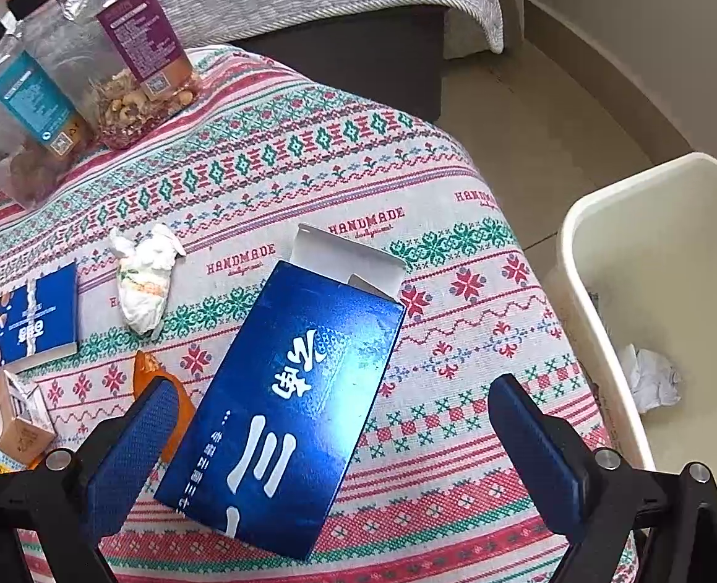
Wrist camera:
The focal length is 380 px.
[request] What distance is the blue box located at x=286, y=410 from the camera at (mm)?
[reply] 123 mm
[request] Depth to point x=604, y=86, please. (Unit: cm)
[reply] 51.9 cm
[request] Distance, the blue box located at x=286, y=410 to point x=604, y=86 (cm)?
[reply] 74.9 cm
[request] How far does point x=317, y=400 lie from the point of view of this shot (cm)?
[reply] 12.5 cm
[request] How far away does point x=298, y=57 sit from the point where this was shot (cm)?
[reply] 33.2 cm
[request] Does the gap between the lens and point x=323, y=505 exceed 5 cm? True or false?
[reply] true
